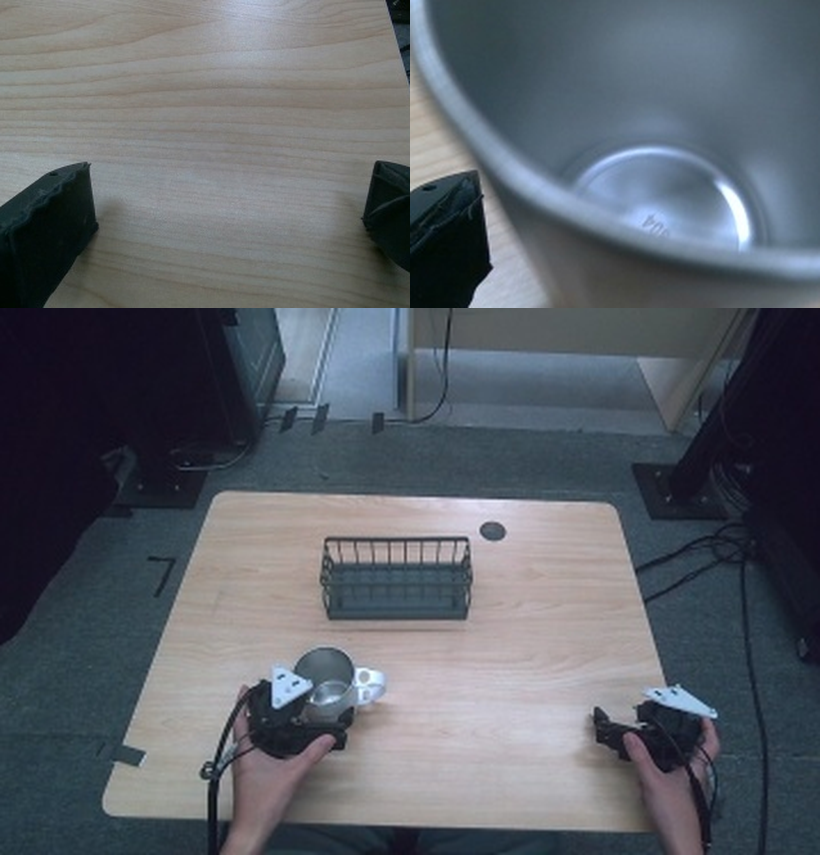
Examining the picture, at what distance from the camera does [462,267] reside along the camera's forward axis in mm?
77

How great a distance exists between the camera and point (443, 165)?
15.7cm

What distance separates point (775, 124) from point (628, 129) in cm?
4.2

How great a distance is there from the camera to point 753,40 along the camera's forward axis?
0.346ft

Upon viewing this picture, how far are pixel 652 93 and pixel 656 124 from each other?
1.1 cm

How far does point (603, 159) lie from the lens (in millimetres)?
125

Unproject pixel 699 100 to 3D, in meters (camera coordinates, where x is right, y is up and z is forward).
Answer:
(0.027, 0.016, 0.128)

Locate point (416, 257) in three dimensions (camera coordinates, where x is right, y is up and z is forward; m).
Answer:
(-0.031, -0.016, 0.065)

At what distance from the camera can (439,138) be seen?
6.41 inches

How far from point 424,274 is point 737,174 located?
8.8 centimetres

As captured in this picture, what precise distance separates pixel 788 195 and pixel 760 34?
0.141 ft

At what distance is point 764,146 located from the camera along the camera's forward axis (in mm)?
122

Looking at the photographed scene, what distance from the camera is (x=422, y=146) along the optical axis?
16.1 cm

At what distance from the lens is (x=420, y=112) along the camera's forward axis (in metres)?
0.170

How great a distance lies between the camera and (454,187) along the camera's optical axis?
0.254ft

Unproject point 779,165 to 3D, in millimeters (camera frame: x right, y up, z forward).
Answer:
(46, -3, 111)

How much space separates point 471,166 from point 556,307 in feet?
0.206
